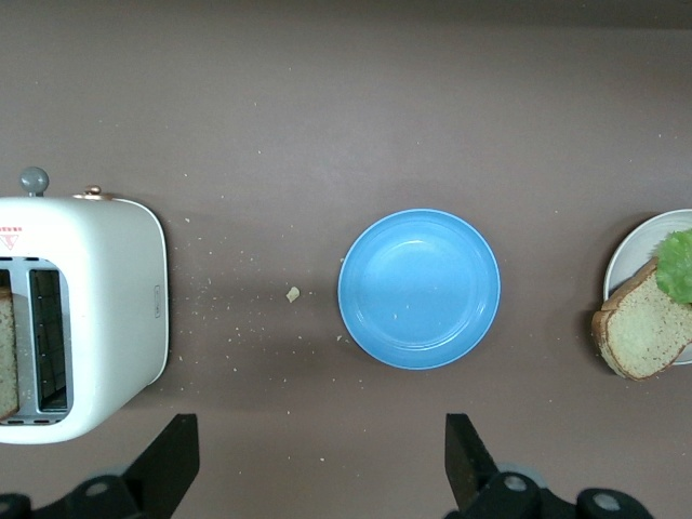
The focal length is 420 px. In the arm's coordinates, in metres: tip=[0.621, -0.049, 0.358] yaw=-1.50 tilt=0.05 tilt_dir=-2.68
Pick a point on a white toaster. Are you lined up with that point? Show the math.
White toaster: pixel (103, 313)
Where the gripper would land: (335, 273)
Gap right in the picture ≈ -0.205 m
Gap up in the picture ≈ -0.006 m
Picture right, in the arm's axes = (cos(yaw), sin(yaw)) = (cos(-1.50), sin(-1.50)) = (0.071, -0.997)
Picture up, in the arm's axes = (-sin(yaw), cos(yaw)) = (0.997, 0.071)
Move = gap right × picture right + gap up × picture up = -0.205 × (0.071, -0.997) + (-0.006) × (0.997, 0.071) = (-0.021, 0.204) m
New position = tip + move = (0.621, -0.049) + (-0.021, 0.204) = (0.600, 0.155) m
Distance to move = √((-0.021)² + 0.204²) = 0.205 m
Lined up (within 0.02 m)? 0.205 ≥ 0.02, so no
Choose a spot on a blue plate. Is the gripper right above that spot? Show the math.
Blue plate: pixel (420, 288)
Where the gripper would land: (335, 273)
Gap right in the picture ≈ 0.106 m
Gap up in the picture ≈ -0.020 m
Picture right, in the arm's axes = (cos(yaw), sin(yaw)) = (cos(-1.50), sin(-1.50)) = (0.071, -0.997)
Picture up, in the arm's axes = (-sin(yaw), cos(yaw)) = (0.997, 0.071)
Move = gap right × picture right + gap up × picture up = 0.106 × (0.071, -0.997) + (-0.020) × (0.997, 0.071) = (-0.012, -0.107) m
New position = tip + move = (0.621, -0.049) + (-0.012, -0.107) = (0.609, -0.156) m
Distance to move = √((-0.012)² + (-0.107)²) = 0.108 m
Lined up (within 0.02 m)? 0.108 ≥ 0.02, so no
